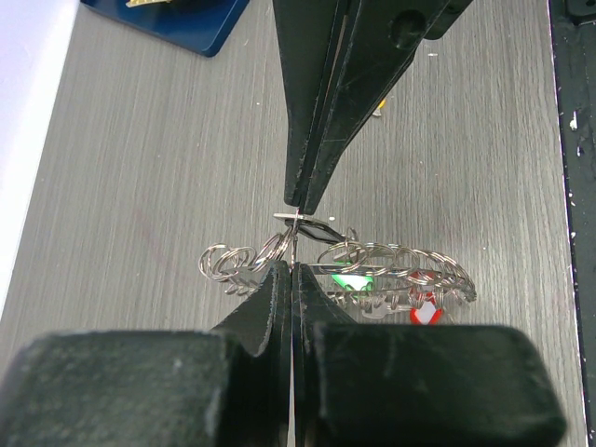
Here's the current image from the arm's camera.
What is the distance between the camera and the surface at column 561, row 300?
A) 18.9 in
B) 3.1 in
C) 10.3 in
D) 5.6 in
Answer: C
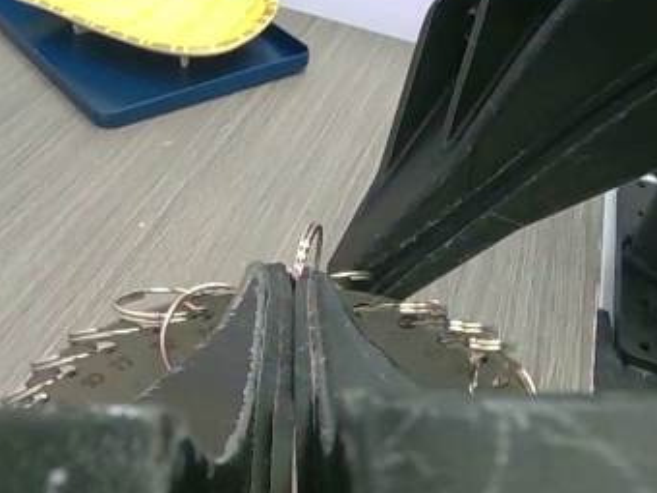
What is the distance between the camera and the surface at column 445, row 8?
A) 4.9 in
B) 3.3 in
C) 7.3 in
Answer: C
